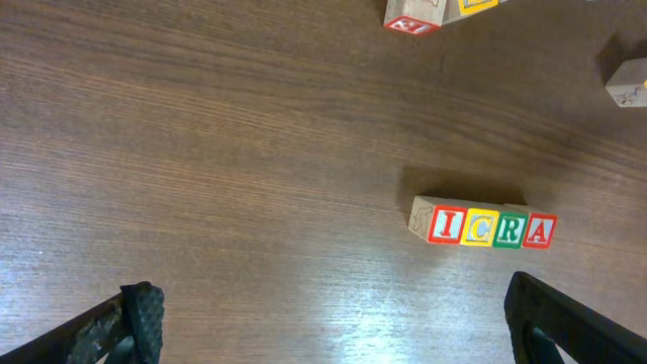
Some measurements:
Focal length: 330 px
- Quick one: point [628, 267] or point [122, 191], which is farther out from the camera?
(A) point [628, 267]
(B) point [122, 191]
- A
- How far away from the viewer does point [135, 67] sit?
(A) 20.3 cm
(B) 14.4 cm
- A
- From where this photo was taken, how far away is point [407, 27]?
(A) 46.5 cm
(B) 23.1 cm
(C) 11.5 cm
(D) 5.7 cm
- B
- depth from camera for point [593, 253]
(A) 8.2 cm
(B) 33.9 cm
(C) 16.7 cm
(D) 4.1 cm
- B
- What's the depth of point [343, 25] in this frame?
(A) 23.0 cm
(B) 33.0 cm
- A
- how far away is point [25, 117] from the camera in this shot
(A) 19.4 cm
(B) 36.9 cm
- A
